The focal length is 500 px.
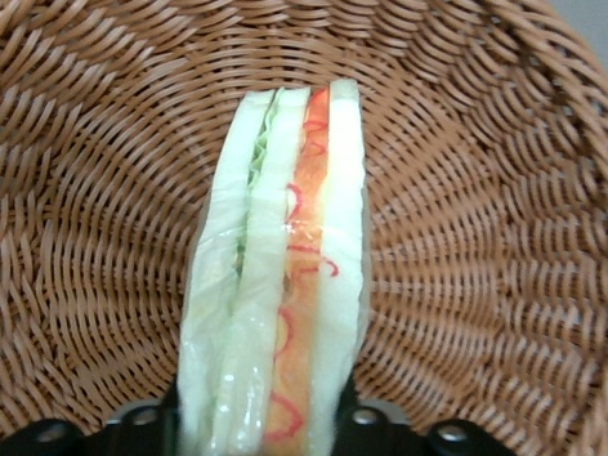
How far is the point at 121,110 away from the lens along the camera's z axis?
0.218 m

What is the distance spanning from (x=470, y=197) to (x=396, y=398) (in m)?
0.100

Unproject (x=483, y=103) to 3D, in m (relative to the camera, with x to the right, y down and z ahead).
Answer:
(0.075, -0.052, 0.207)

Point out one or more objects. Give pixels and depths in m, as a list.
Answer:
- basket (497, 133): 0.213 m
- sandwich (278, 300): 0.137 m

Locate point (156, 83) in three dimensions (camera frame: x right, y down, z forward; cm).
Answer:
(-6.5, -6.4, 21.7)

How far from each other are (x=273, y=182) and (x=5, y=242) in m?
0.138

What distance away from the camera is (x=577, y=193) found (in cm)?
19.2

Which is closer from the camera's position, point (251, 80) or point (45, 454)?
point (45, 454)

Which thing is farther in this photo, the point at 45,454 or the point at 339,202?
the point at 339,202

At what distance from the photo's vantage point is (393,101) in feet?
0.719

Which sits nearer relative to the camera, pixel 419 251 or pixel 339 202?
pixel 339 202

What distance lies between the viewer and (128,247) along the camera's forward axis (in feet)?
0.740

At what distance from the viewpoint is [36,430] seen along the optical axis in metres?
0.110

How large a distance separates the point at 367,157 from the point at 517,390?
0.401 feet

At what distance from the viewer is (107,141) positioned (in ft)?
0.718

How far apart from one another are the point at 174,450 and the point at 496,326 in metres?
0.165

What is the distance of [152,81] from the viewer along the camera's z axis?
21.7cm

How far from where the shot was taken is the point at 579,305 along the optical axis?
0.203m
